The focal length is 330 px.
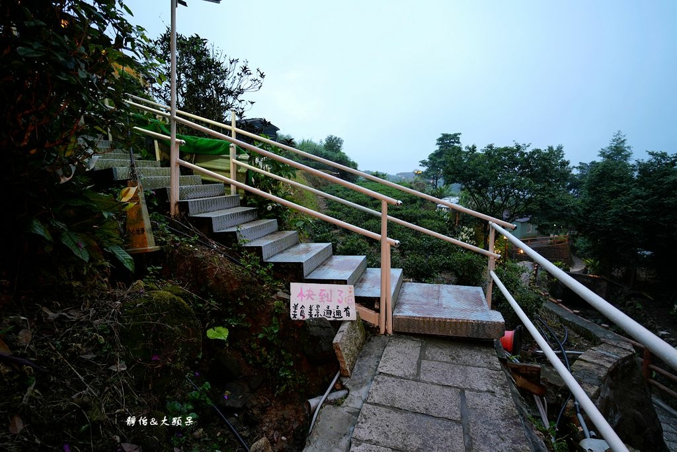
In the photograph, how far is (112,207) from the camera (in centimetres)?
183

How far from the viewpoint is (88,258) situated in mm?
1605

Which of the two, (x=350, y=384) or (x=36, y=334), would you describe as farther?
(x=350, y=384)

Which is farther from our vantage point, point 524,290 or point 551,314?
point 551,314

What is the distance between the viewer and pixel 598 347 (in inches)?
161

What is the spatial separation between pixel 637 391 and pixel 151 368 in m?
5.22

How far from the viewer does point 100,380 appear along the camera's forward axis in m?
1.48

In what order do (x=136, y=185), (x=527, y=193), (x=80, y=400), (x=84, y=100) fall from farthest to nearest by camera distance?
(x=527, y=193)
(x=136, y=185)
(x=84, y=100)
(x=80, y=400)

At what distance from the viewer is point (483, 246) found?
39.4ft

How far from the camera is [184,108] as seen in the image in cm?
621

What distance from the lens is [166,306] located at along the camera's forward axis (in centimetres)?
190

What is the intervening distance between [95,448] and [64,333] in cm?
56

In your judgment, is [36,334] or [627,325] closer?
[627,325]

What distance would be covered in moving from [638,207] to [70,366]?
49.8 feet

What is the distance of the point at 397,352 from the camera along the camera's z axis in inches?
90.5

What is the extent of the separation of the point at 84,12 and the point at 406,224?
2.74 meters

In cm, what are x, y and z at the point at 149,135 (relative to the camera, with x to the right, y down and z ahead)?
(-248, -118, 435)

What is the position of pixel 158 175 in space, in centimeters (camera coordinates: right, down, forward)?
(-211, -59, 388)

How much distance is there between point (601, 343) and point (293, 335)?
4978 mm

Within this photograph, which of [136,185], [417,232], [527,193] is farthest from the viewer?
[527,193]

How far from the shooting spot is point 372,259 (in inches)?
186

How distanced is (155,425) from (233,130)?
3.02 m

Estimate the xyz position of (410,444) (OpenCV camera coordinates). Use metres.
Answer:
(0.33, 1.01, 1.53)
